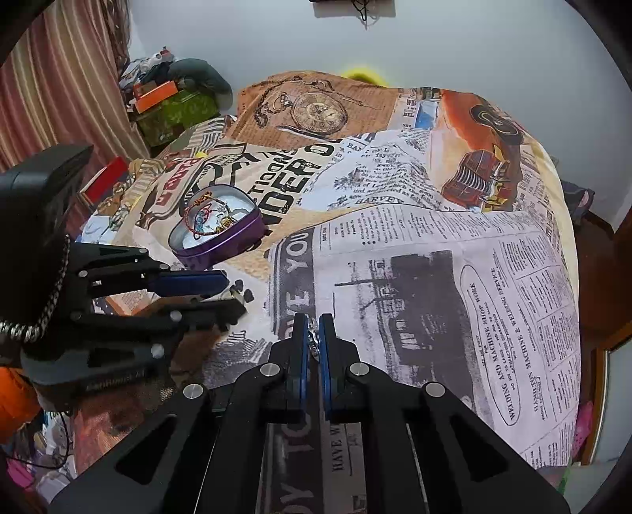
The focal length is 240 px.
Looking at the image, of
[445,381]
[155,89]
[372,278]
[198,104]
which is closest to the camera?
[445,381]

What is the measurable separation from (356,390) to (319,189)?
9.19 inches

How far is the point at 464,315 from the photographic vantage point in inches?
5.90

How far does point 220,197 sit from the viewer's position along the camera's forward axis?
10.32 inches

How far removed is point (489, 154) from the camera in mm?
332

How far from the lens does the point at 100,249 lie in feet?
0.444

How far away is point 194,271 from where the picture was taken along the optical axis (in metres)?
0.163

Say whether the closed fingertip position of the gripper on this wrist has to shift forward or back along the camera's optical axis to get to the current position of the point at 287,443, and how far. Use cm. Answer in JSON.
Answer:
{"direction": "back", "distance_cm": 3.1}

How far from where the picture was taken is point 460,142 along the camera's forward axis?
14.27 inches

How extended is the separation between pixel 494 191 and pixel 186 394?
0.398 m

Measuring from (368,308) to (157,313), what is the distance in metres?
0.133

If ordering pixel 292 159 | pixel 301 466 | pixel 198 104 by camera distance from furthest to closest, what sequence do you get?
pixel 198 104 > pixel 292 159 > pixel 301 466

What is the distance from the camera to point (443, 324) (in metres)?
0.146

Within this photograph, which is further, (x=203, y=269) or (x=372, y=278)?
(x=203, y=269)

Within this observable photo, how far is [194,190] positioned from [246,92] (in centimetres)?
40.6

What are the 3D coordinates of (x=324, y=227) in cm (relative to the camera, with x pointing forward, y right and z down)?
(20.2, 1.4, -2.9)

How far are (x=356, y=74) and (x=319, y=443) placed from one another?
57.62 inches

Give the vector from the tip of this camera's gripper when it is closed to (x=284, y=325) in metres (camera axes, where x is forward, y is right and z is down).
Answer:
(0.025, -0.016, 0.005)

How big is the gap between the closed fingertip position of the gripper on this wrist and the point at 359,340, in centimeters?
3.5

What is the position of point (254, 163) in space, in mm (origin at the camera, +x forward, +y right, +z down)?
(365, -86, -159)

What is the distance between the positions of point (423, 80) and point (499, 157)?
3.145 feet

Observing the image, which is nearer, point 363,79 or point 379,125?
point 379,125

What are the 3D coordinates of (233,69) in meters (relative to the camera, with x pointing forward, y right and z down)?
(1.191, -0.491, -1.269)

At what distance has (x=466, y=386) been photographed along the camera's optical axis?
0.117m

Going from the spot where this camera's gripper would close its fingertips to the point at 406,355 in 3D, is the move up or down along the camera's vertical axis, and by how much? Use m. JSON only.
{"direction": "down", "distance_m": 0.020}

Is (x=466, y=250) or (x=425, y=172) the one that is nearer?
(x=466, y=250)

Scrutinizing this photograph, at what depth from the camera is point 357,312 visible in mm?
155
